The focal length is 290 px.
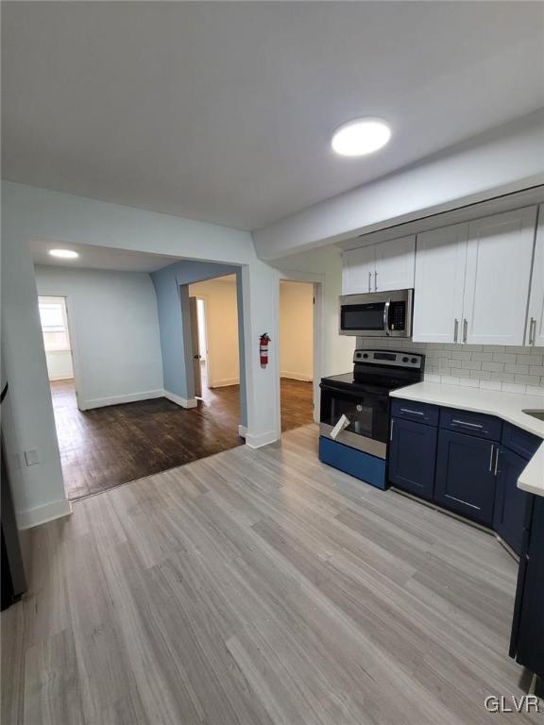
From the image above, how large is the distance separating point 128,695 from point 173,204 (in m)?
3.00

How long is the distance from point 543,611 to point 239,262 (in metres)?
3.25

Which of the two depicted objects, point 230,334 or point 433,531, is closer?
point 433,531

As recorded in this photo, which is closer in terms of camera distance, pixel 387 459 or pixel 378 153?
pixel 378 153

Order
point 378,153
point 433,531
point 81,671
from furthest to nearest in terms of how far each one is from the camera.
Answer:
point 433,531
point 378,153
point 81,671

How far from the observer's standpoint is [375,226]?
2225mm

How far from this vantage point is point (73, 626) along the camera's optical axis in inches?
58.7

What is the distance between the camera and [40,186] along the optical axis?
6.89 ft

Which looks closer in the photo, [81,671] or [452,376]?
[81,671]

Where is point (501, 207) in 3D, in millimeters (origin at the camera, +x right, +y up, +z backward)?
(1517, 1025, -1945)

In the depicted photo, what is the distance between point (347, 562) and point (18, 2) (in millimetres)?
2832

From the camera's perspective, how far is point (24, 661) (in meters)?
1.34

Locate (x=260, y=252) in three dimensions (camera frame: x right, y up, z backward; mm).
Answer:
(-131, 1218, -3264)

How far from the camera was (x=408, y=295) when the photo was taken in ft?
8.12

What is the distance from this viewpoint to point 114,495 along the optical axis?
103 inches

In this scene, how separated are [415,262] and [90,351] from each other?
520cm

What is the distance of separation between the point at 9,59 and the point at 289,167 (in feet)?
4.49

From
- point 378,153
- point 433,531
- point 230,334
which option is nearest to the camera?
point 378,153

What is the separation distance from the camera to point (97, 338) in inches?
207

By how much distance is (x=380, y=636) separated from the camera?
1421mm

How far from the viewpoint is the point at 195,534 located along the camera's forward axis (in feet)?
6.98

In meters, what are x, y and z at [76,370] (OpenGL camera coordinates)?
(-3.36, -0.14, -5.08)

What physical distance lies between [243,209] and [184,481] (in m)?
2.58
